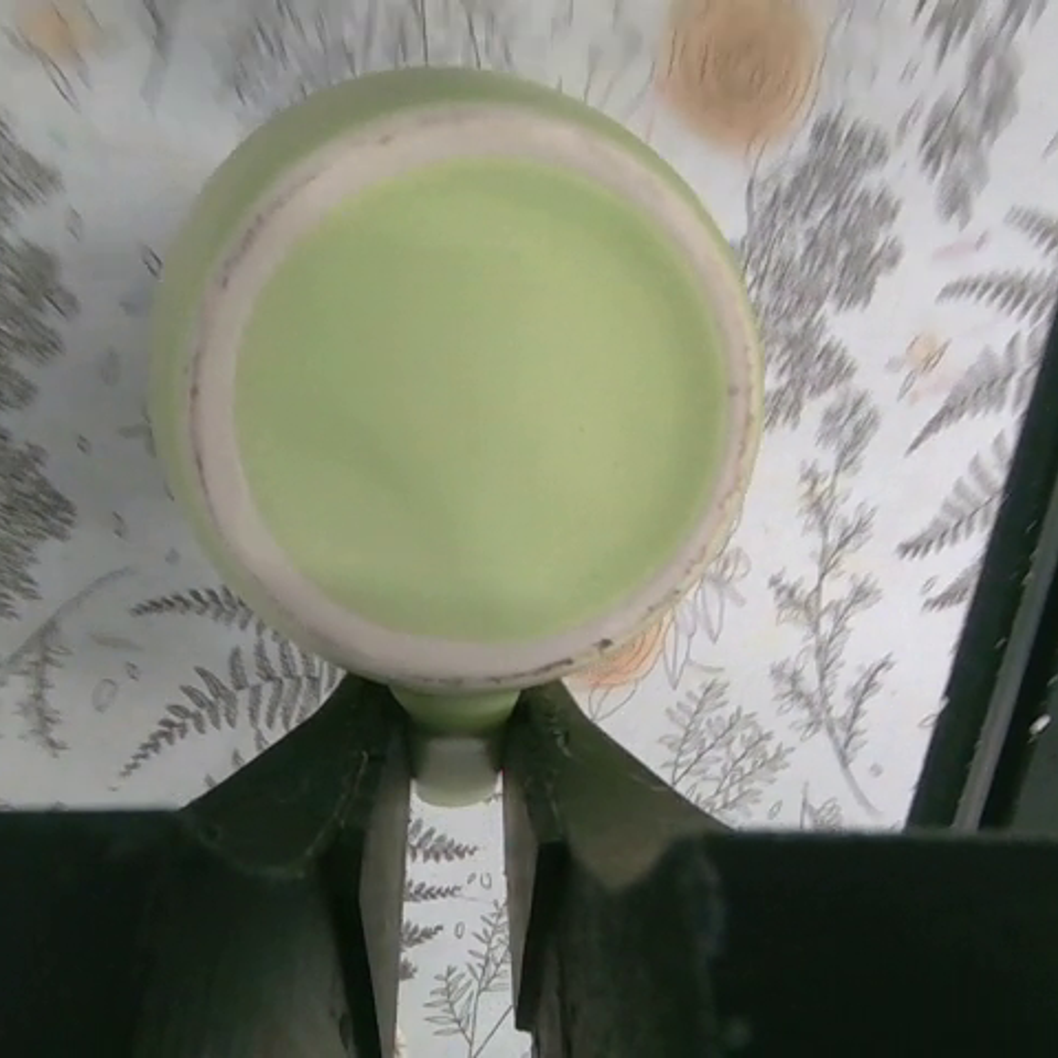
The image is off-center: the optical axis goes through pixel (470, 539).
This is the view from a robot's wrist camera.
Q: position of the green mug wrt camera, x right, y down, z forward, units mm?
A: (-1, -17, 89)
